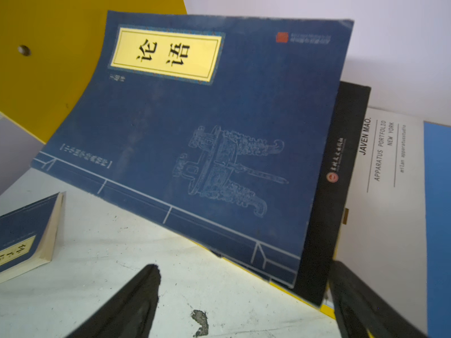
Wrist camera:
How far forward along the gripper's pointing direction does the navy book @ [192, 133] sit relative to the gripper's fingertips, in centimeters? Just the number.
5.1

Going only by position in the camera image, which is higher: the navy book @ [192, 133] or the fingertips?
the navy book @ [192, 133]

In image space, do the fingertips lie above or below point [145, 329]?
above

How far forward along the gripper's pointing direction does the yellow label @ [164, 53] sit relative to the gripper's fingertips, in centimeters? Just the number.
9.7

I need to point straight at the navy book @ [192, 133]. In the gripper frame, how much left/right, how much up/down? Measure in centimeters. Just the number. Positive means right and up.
(-2.9, 5.1)

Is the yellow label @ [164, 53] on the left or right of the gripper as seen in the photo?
left

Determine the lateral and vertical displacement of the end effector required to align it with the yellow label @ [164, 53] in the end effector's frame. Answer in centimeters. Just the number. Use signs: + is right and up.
(-5.4, 9.2)

